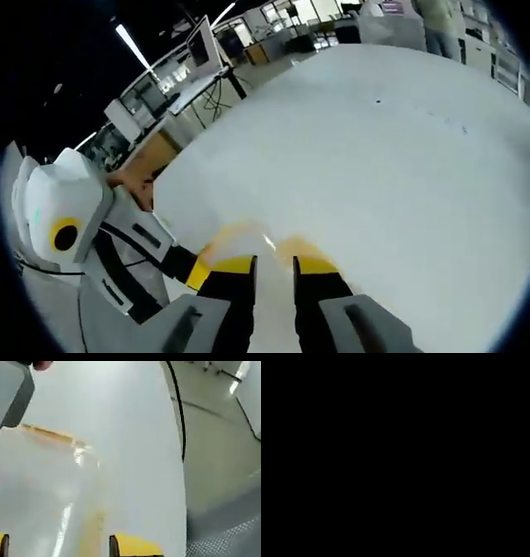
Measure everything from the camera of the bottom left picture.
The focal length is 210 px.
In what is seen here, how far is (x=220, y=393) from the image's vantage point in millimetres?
2507

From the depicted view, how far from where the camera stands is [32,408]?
0.29m

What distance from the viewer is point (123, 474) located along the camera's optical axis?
0.27m

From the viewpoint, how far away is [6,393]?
0.06 metres

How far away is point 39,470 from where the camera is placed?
0.23 m

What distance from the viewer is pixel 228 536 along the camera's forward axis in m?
0.23

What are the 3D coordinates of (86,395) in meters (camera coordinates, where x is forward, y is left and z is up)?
(0.342, 0.073, 0.109)

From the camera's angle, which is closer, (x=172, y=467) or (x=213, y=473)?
(x=172, y=467)

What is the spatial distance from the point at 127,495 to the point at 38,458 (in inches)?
4.68

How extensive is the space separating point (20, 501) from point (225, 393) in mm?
2924

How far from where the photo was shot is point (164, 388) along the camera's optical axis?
17.22 inches

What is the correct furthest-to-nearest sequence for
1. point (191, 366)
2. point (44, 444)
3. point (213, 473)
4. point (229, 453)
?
point (191, 366), point (229, 453), point (213, 473), point (44, 444)

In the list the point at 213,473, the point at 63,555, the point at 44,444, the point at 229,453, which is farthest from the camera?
the point at 229,453

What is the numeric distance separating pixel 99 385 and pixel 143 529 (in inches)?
10.51

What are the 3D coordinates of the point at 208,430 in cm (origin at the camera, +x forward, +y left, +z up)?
(190.7, -76.2, 24.2)

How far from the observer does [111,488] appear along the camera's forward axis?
25.1 cm

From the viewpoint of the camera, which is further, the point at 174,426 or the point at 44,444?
the point at 174,426

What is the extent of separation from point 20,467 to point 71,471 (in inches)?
2.47

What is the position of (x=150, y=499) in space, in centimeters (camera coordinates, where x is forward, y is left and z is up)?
(26.1, -2.7, -5.0)

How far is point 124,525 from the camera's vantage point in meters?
0.23

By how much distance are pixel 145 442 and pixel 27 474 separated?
0.18m

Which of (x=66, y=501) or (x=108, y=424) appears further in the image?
(x=108, y=424)

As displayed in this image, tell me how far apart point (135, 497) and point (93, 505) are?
54mm
